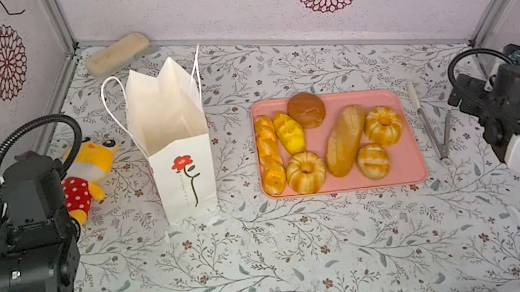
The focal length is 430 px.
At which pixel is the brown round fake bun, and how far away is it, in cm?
(305, 107), 104.5 cm
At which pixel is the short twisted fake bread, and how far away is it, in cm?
(291, 132), 100.6 cm
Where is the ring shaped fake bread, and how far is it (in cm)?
(383, 126), 101.6 cm
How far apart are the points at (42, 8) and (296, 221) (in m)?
0.846
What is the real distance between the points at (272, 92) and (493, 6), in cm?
65.0
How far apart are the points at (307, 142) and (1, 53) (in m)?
0.721
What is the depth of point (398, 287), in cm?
82.7
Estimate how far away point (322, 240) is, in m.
0.887
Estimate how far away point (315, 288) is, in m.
0.825
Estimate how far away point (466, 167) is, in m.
0.990
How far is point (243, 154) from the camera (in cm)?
101.1
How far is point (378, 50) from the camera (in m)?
1.234
